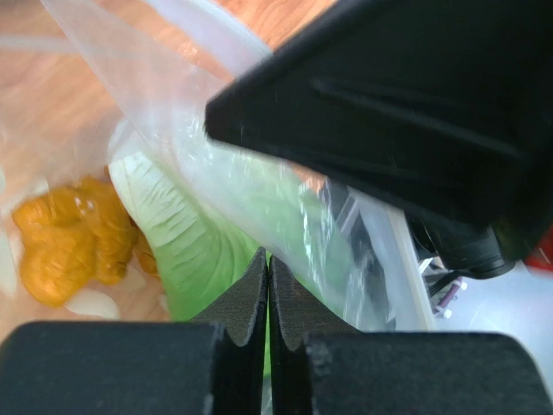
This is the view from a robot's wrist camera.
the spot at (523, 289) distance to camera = 48 cm
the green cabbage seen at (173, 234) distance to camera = 21 cm
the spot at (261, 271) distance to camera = 12 cm
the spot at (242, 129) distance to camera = 11 cm
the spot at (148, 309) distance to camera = 27 cm
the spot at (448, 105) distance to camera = 9 cm
